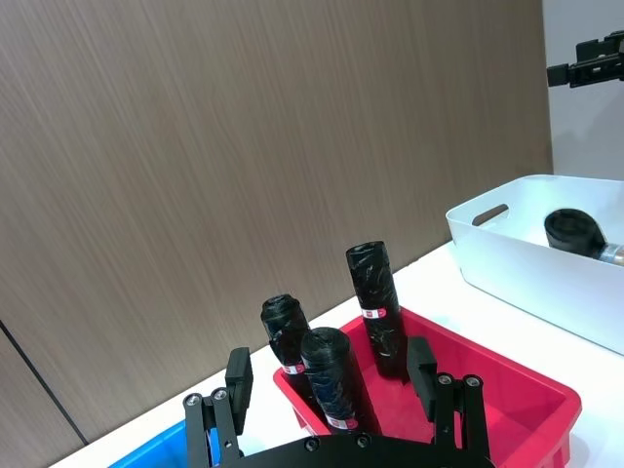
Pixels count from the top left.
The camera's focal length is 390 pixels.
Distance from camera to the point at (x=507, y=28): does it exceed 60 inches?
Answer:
No
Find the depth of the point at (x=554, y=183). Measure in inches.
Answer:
23.7 inches
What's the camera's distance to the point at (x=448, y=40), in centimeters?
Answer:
66.2 centimeters
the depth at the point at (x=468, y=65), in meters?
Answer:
0.693 meters
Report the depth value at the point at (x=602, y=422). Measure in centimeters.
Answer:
34.7 centimeters
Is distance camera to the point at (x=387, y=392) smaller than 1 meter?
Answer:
Yes
